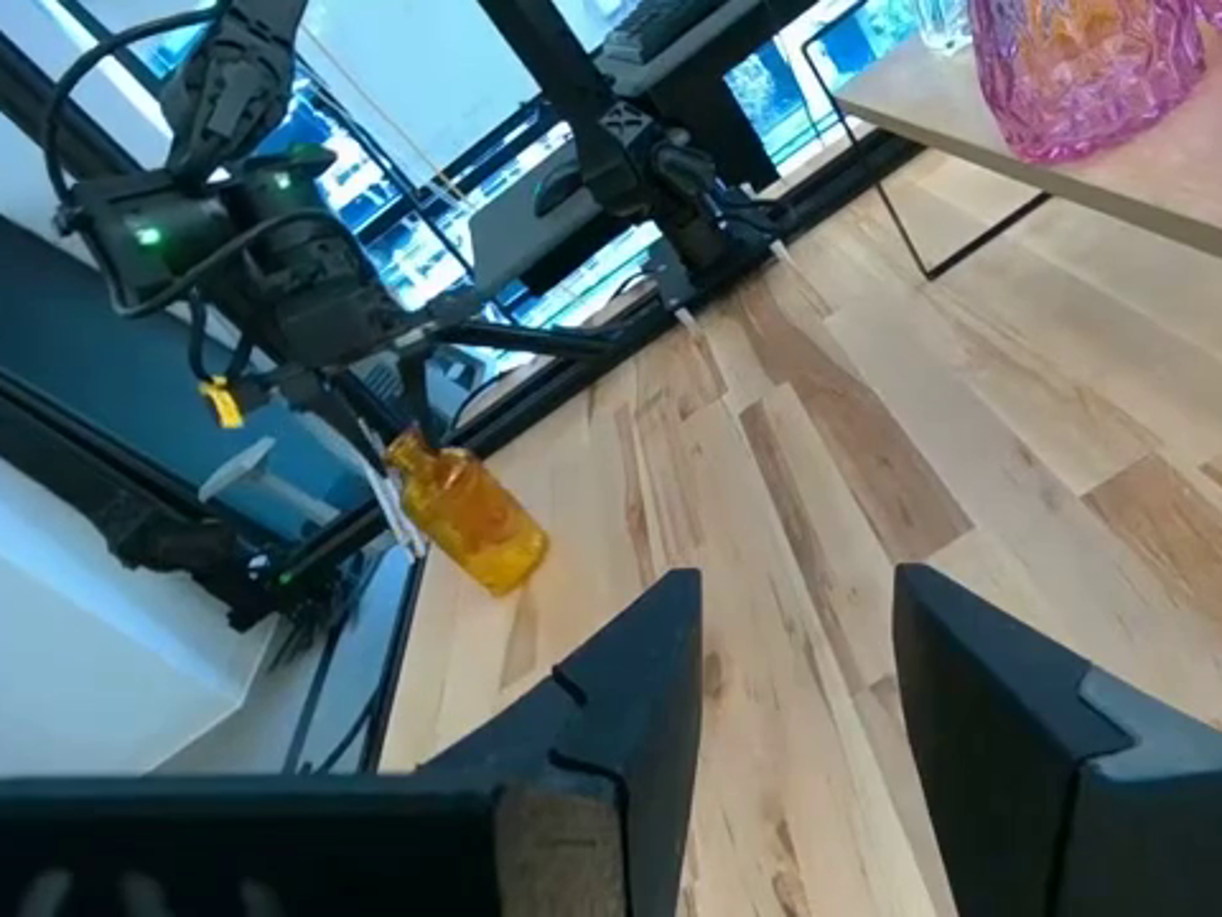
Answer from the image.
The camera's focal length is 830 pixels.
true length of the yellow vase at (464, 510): 13 cm
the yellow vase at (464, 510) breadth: 6 cm
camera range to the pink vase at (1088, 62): 27 cm
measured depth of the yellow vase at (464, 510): 59 cm
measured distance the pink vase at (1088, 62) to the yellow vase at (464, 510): 47 cm
